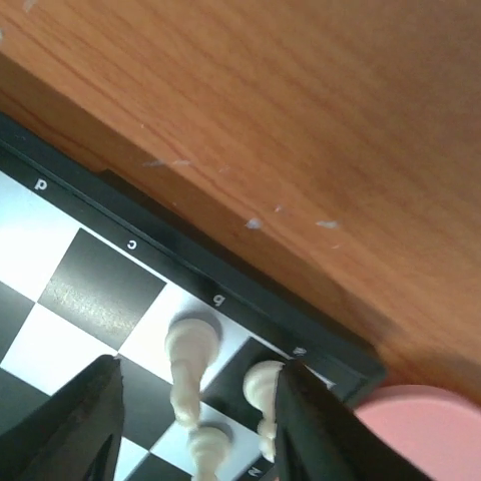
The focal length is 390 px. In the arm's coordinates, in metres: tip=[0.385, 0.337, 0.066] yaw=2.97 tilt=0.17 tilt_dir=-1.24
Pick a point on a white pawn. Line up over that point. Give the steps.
White pawn: pixel (192, 345)
Spot straight below the gripper: (212, 319)
Offset right in the picture ≈ -0.005 m
Offset up in the picture ≈ -0.005 m
Picture right, in the arm's axes = (cos(yaw), sin(yaw)) = (cos(2.97), sin(2.97)) = (-0.985, 0.171)
Picture up, in the arm's axes = (-sin(yaw), cos(yaw)) = (-0.171, -0.985)
Move = offset right · picture right + offset up · picture up = -0.005 · (-0.985, 0.171) + (-0.005) · (-0.171, -0.985) = (0.006, 0.004) m
New position = tip + move = (0.385, 0.337) + (0.006, 0.004) = (0.391, 0.341) m
Distance to move = √(0.006² + 0.004²) = 0.007 m
Already lined up (within 0.02 m)? 0.007 < 0.02, so yes
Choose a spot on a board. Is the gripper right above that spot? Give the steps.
Board: pixel (14, 280)
Spot straight below the gripper: (212, 319)
Offset right in the picture ≈ -0.065 m
Offset up in the picture ≈ 0.010 m
Picture right, in the arm's axes = (cos(yaw), sin(yaw)) = (cos(2.97), sin(2.97)) = (-0.985, 0.171)
Picture up, in the arm's axes = (-sin(yaw), cos(yaw)) = (-0.171, -0.985)
Move = offset right · picture right + offset up · picture up = -0.065 · (-0.985, 0.171) + 0.010 · (-0.171, -0.985) = (0.062, -0.021) m
New position = tip + move = (0.385, 0.337) + (0.062, -0.021) = (0.447, 0.316) m
Distance to move = √(0.062² + (-0.021)²) = 0.065 m
Lined up (within 0.02 m)? 0.065 ≥ 0.02, so no
